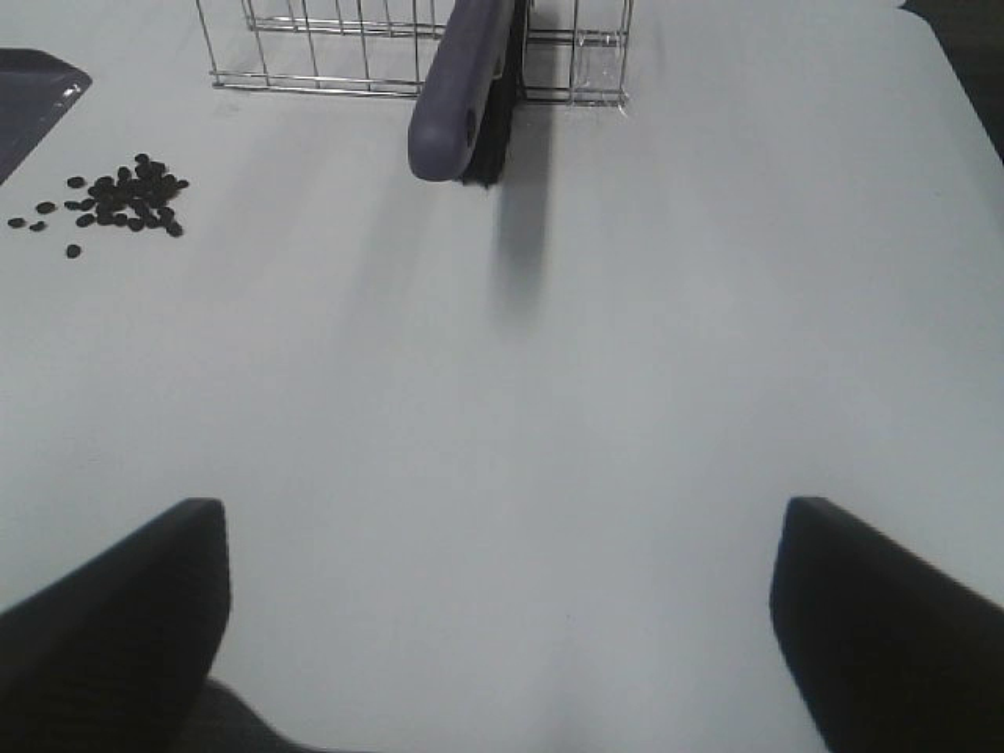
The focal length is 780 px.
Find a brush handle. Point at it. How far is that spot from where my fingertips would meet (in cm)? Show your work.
Where the fingertips would meet: at (504, 553), depth ≈ 12.0 cm
Brush handle: at (447, 113), depth ≈ 34.0 cm
Forward = object depth − fingertip depth = 34.0 − 12.0 = 22.0 cm
Right of the fingertips ≈ -2.4 cm
Down from the fingertips ≈ -13.3 cm
Straight-line distance = √(forward² + right² + down²) = √(22.0² + (-2.4)² + (-13.3)²) = 25.8 cm
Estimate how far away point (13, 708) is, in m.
0.068
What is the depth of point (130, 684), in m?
0.091
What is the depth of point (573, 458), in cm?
38.5
